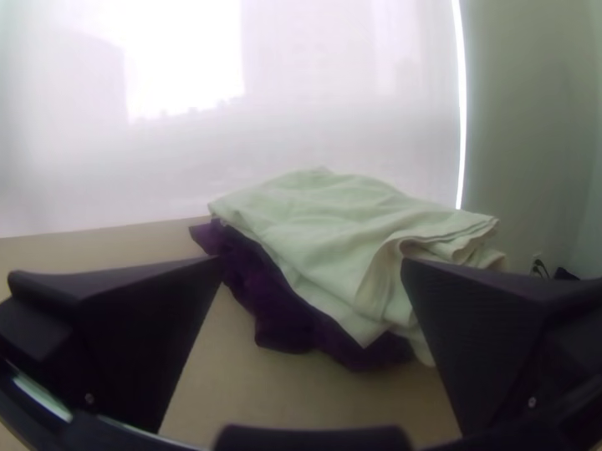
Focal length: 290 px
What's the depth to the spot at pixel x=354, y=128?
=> Roughly 64.0 cm
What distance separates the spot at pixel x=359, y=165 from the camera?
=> Roughly 67.8 cm
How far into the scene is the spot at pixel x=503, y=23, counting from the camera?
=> Roughly 55.4 cm
